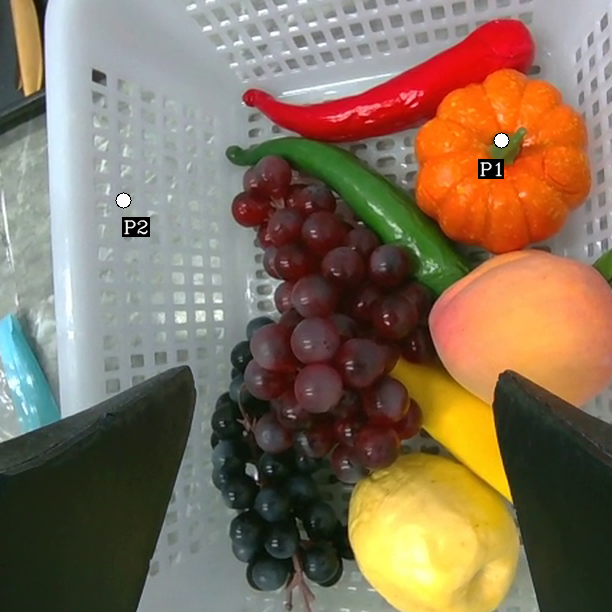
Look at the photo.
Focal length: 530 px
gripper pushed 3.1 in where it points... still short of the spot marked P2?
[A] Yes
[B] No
[A] Yes
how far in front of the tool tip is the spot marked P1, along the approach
5 in
